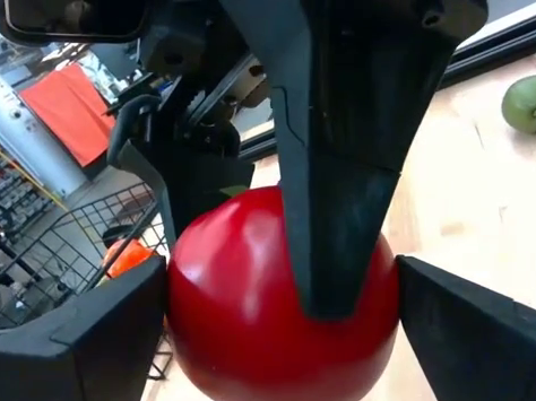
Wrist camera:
First claim: the tomato at column 264, row 357 is not nearer the camera than the green lime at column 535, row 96. Second claim: the green lime is not nearer the camera than the tomato at column 264, row 357. Which is mistaken, the second claim or the first claim?
the first claim
If the photo is revealed on screen with a downward wipe, which of the tomato at column 264, row 357 or the green lime shows up first?
the green lime
To drag a selection box from the center of the tomato at column 264, row 357 to the center of the green lime in top-origin pixel coordinates, would the y displacement be positive or negative?
negative
Viewing this photo the right way up, on which side of the tomato at column 264, row 357 does the green lime appear: right or left?
right
Which way would a fan aimed from the tomato at column 264, row 357 at the green lime push the air, left or right as seen by the camera?
right
